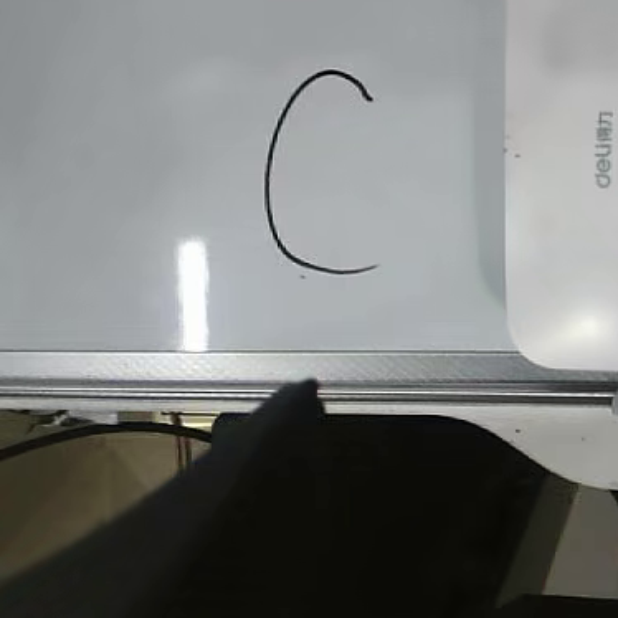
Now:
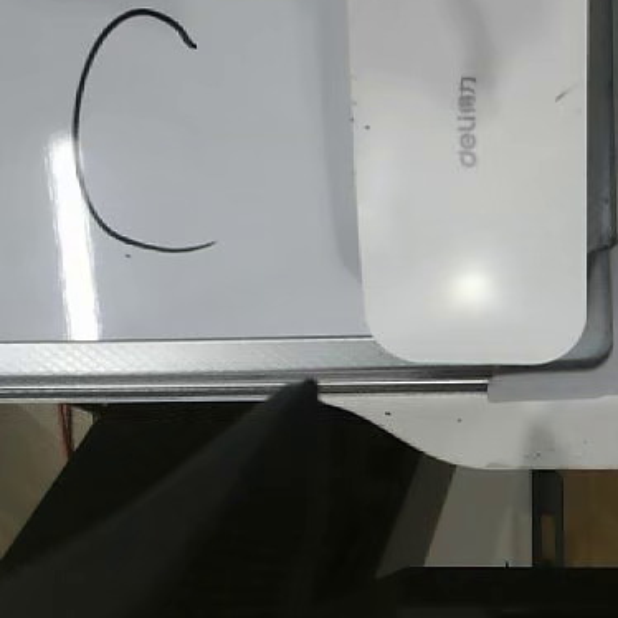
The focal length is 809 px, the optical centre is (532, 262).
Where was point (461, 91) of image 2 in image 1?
[600, 124]
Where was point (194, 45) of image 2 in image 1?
[371, 99]
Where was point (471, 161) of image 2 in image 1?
[606, 183]
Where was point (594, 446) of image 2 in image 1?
out of view
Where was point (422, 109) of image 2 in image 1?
[564, 140]
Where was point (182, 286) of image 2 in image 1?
[345, 305]
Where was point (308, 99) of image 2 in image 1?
[461, 143]
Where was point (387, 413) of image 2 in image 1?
[517, 430]
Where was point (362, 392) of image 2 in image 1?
[494, 404]
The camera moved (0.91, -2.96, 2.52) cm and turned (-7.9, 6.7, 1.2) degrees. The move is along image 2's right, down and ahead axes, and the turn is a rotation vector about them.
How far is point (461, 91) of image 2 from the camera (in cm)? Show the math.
Same point in image 1: (600, 124)
Lens distortion: small
Without the rotation = (600, 124) rotated by (7.9, -6.7, -1.2) degrees = (502, 6)
Parallax in y = 6 - 91 = -85 px
Pixels from centre = 6 - 262 = -256 px
Depth = (focal length * move down - pixels from centre * move ahead) / parallax = (809 * (-2.96) - (-256) * 2.52) / (-85) = (-2394.64 - (-645.12)) / (-85) = -1749.52 / (-85) = 20.6 cm
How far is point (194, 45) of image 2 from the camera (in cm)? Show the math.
Same point in image 1: (371, 99)
Lens distortion: small
Without the rotation = (371, 99) rotated by (7.9, -6.7, -1.2) degrees = (256, -24)
Parallax in y = -24 - 45 = -69 px
Pixels from centre = -24 - 262 = -286 px
Depth = (focal length * move down - pixels from centre * move ahead) / parallax = (809 * (-2.96) - (-286) * 2.52) / (-69) = (-2394.64 - (-720.72)) / (-69) = -1673.92 / (-69) = 24.3 cm
